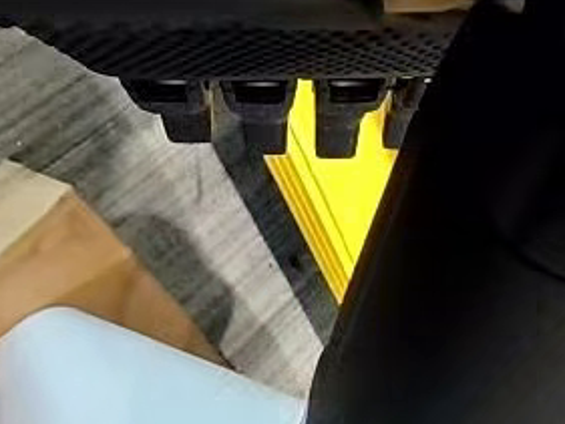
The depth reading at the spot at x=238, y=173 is 67.8 cm.
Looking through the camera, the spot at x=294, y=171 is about 51.4 cm away.
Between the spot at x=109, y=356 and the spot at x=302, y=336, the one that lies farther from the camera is the spot at x=302, y=336.
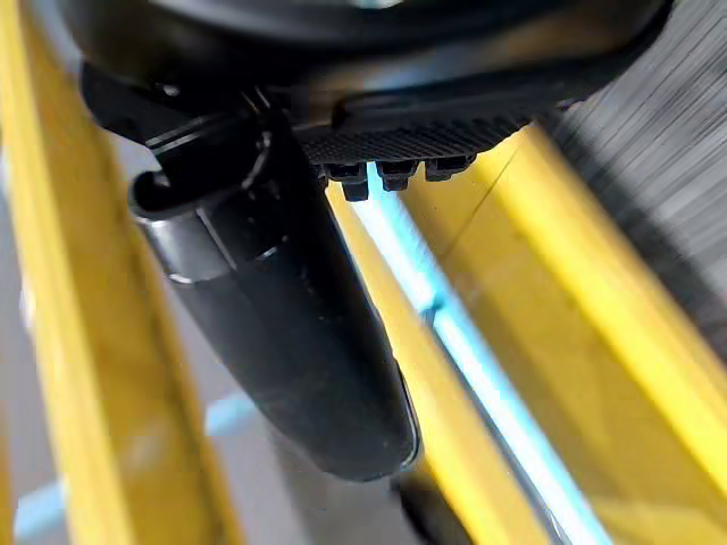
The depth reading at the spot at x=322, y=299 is 6.1 cm.
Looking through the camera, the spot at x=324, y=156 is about 7.9 cm away.
